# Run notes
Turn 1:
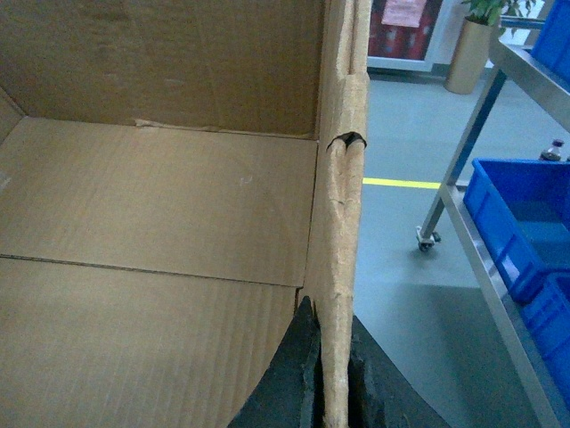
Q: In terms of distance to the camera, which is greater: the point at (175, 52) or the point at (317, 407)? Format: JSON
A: {"estimate": "point at (175, 52)"}
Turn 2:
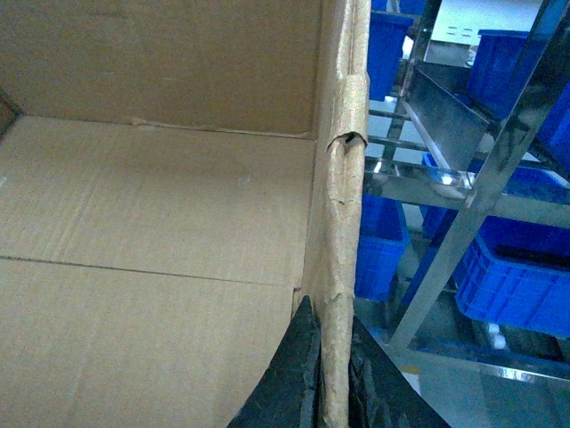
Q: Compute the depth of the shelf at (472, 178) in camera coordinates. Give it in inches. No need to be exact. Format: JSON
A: {"estimate_in": 18}
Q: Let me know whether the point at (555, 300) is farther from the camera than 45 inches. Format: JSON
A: {"estimate": false}
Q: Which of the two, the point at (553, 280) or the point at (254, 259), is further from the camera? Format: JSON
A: {"estimate": "point at (553, 280)"}
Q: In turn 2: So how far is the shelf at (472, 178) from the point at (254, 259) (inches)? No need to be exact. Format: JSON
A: {"estimate_in": 13}
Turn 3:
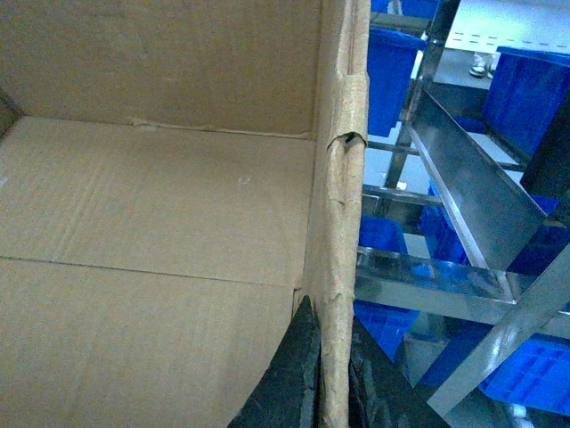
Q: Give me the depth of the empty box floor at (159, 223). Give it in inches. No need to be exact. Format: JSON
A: {"estimate_in": 11}
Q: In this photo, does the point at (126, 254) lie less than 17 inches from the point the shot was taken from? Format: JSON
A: {"estimate": true}
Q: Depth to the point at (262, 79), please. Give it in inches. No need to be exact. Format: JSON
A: {"estimate_in": 11}
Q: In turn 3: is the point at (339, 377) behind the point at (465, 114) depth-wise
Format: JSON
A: {"estimate": false}
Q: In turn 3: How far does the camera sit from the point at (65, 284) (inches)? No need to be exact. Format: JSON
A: {"estimate_in": 10}
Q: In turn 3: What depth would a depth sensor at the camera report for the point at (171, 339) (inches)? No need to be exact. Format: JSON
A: {"estimate_in": 10}
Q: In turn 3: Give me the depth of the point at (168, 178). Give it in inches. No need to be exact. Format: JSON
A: {"estimate_in": 12}
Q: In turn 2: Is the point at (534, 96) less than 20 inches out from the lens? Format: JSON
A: {"estimate": true}
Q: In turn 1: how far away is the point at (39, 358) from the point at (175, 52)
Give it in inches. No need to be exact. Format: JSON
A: {"estimate_in": 9}
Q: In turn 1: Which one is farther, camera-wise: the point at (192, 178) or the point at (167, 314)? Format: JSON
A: {"estimate": "point at (192, 178)"}
